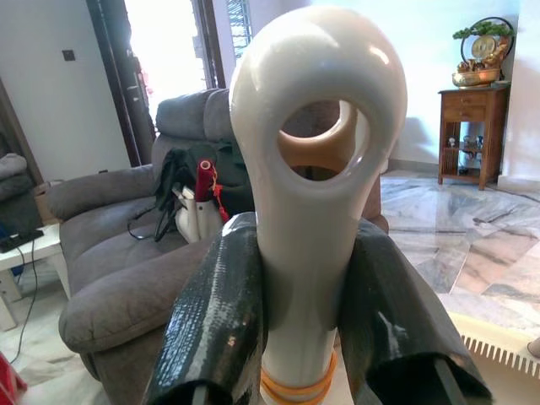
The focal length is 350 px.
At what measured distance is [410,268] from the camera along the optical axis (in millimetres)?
75

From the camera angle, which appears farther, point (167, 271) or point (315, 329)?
point (167, 271)

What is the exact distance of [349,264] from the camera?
7.5cm

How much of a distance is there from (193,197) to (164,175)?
0.688 feet

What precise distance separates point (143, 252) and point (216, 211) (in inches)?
10.60

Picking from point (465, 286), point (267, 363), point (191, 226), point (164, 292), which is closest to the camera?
point (267, 363)

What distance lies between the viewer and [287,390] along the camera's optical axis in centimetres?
9.5

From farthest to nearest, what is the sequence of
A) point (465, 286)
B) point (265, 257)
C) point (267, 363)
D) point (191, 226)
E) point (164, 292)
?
point (465, 286)
point (191, 226)
point (164, 292)
point (267, 363)
point (265, 257)

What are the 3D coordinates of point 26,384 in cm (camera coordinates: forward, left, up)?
(117.0, 83.7, -62.4)

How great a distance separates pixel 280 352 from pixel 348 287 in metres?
0.028

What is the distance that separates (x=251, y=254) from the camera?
0.071 m

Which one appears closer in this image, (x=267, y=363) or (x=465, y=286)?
(x=267, y=363)

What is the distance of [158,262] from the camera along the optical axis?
0.803 meters

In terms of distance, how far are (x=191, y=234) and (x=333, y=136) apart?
0.952 meters

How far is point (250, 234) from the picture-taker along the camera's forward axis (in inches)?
2.97

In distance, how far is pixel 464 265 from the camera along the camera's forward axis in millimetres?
1468

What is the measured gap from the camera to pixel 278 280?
0.238 feet

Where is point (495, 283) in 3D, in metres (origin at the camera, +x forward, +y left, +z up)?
(1.330, -0.871, -0.319)

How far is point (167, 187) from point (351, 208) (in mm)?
1081

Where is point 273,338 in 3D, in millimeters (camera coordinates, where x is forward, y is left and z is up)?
(85, 0, -34)

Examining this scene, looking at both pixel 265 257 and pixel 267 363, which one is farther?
pixel 267 363

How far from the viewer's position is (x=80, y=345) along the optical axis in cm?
62.8

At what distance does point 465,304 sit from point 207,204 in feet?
3.273
